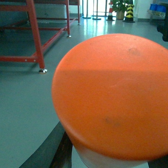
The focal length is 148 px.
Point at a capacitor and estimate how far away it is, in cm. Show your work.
Position in the image: (125, 94)
Edge pixels: (95, 36), (156, 158)
Size in pixels = √((156 - 95)² + (158 - 36)²) = 136 px
Actual size ≈ 6.1 cm
Depth = focal length · actual size / size in pixels = 148 · 6.1 / 136 = 6.6 cm
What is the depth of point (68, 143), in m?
0.08
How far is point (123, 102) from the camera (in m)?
0.07
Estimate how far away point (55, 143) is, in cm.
6.9
